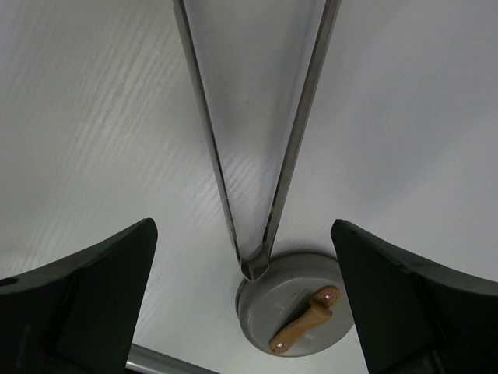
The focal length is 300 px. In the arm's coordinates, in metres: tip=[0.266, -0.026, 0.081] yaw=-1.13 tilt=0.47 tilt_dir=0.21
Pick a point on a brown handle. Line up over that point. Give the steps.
Brown handle: pixel (308, 321)
Going straight down, the gripper lands at: (235, 174)
Gap right in the image ≈ 0.057 m
Gap up in the image ≈ -0.114 m
Image right, in the arm's axes = (cos(yaw), sin(yaw)) = (cos(-1.13), sin(-1.13)) = (0.427, -0.904)
Image up, in the arm's axes = (-sin(yaw), cos(yaw)) = (0.904, 0.427)
Move = gap right * image right + gap up * image up = 0.057 * (0.427, -0.904) + (-0.114) * (0.904, 0.427) = (-0.079, -0.100) m
Goal = tip + move = (0.266, -0.026) + (-0.079, -0.100) = (0.187, -0.126) m
Distance to move = sqrt((-0.079)^2 + (-0.100)^2) = 0.127 m
Lined up before the move (within 0.02 m)? 0.127 >= 0.02, so no
